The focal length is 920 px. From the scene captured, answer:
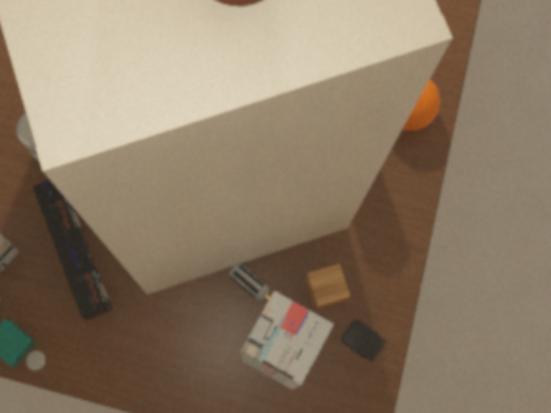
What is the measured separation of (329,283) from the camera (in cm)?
120.2

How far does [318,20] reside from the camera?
0.623 m

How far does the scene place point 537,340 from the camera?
212.2 cm

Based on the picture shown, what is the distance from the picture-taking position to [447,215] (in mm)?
2179

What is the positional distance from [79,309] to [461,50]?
25.37 inches

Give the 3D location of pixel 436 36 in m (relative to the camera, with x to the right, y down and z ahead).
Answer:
(0.108, -0.114, 0.622)

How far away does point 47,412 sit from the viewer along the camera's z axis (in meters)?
2.051

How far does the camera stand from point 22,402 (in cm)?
205.4

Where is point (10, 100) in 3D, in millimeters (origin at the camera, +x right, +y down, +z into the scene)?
(-379, -152, 1288)

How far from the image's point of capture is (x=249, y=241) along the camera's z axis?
110.7 cm

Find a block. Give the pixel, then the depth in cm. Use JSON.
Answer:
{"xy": [10, 342], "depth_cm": 118.7}

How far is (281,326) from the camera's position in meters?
1.014
